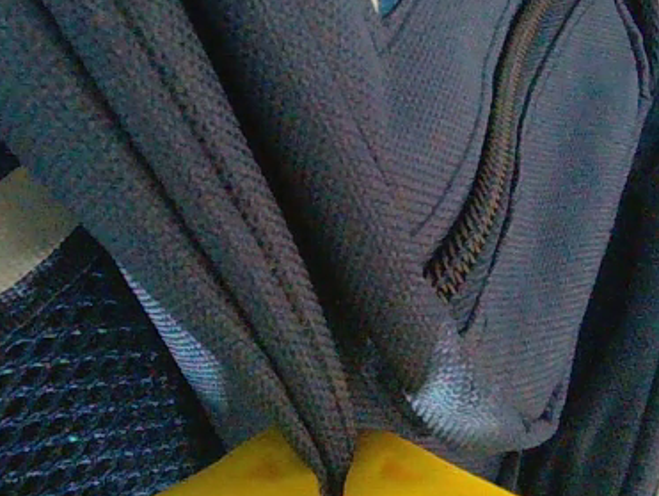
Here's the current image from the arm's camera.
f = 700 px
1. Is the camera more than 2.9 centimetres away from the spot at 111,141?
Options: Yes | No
Yes
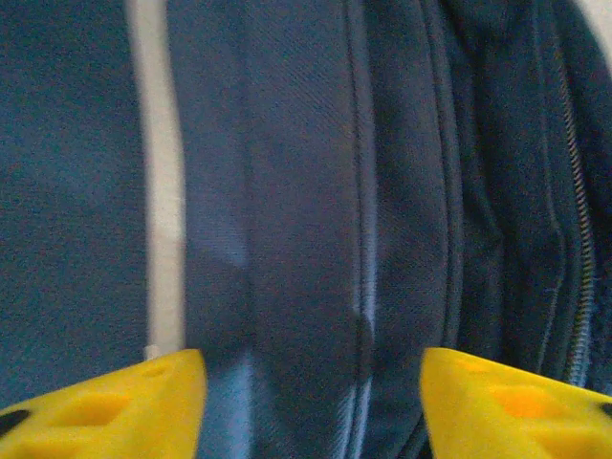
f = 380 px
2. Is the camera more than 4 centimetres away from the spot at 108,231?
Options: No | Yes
Yes
